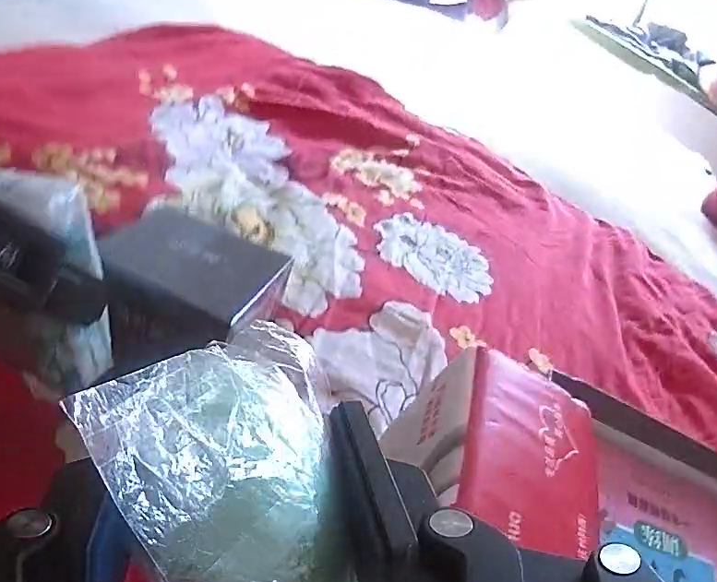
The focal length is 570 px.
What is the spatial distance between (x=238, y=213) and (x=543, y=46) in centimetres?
265.2

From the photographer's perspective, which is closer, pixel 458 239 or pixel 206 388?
pixel 206 388

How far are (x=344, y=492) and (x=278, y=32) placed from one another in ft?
2.626

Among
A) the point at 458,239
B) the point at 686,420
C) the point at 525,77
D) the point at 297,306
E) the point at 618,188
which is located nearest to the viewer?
the point at 297,306

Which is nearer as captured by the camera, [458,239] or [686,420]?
[686,420]

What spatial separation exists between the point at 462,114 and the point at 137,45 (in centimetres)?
45.3

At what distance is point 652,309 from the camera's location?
1.538 ft

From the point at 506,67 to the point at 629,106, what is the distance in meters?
1.698

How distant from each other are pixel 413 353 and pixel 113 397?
226 mm

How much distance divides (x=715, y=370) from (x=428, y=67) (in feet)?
2.325

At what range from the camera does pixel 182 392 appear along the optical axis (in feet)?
0.333

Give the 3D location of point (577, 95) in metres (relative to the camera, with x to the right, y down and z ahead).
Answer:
(0.625, -0.522, 1.437)

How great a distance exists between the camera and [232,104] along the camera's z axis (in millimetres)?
498

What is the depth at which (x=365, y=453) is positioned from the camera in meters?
0.098

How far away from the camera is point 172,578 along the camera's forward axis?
0.258 ft

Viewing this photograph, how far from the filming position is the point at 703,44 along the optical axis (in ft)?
9.444

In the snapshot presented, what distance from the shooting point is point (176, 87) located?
19.13 inches

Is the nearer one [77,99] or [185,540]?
[185,540]

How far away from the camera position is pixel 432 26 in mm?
1378

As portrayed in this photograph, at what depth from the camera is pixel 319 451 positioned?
9.8cm

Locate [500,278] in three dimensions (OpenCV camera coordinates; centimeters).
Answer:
(11.0, -0.9, 43.1)

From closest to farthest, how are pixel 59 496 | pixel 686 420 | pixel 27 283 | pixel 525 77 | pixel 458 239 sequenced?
pixel 59 496
pixel 27 283
pixel 686 420
pixel 458 239
pixel 525 77

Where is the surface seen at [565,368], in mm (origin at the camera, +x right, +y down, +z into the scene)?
(141, 52, 365)
